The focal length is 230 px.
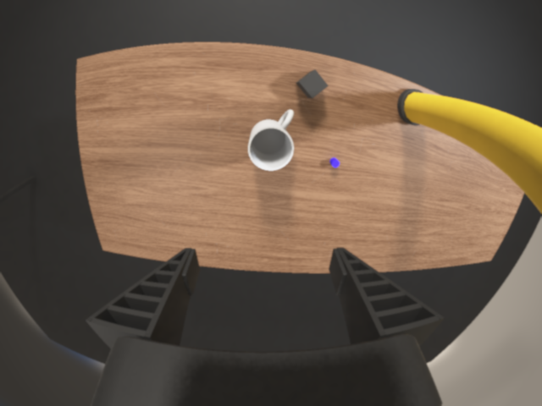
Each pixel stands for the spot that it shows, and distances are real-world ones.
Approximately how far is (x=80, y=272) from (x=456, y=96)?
3.58 meters

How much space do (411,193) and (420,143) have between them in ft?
0.47

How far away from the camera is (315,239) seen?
60.3 centimetres

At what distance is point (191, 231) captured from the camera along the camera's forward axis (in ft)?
1.88

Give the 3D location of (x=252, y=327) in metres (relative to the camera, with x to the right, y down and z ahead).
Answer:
(-0.182, 1.246, 2.034)

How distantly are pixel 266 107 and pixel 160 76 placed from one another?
243 millimetres

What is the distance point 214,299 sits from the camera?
1809mm

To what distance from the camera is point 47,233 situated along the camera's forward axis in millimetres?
1437

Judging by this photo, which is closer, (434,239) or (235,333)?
(434,239)

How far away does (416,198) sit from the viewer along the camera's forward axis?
1.842 feet

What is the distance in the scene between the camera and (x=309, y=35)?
96.6 centimetres

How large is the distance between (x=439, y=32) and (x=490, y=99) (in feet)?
2.43

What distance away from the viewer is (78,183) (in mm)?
1256

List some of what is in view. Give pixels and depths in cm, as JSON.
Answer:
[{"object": "cap", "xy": [334, 162], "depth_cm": 48.7}, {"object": "cube", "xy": [312, 84], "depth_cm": 38.7}, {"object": "mug", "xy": [271, 143], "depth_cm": 47.6}]

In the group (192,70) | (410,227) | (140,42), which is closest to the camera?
(192,70)

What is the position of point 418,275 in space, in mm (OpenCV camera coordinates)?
(1469, 720, 1856)

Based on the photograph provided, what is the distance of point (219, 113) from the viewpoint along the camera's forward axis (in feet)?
1.46

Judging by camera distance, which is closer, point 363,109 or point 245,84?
point 245,84
